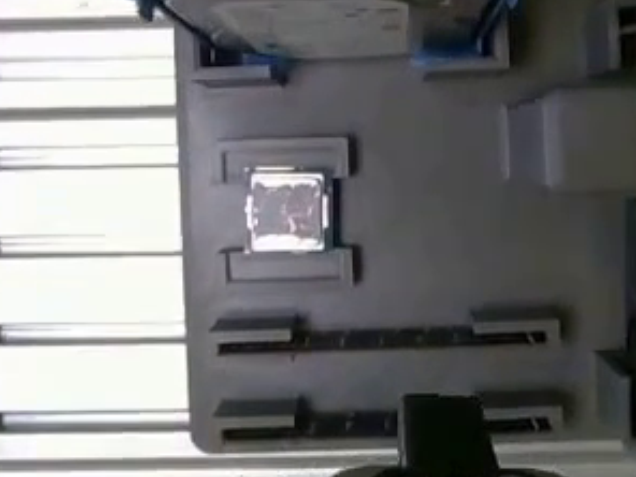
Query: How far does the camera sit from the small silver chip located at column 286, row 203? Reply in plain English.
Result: From the lens, the small silver chip located at column 286, row 203 is about 35.6 centimeters away.
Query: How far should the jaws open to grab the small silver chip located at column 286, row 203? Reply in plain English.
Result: A gripper closing on the small silver chip located at column 286, row 203 needs an opening of about 3.5 centimeters.
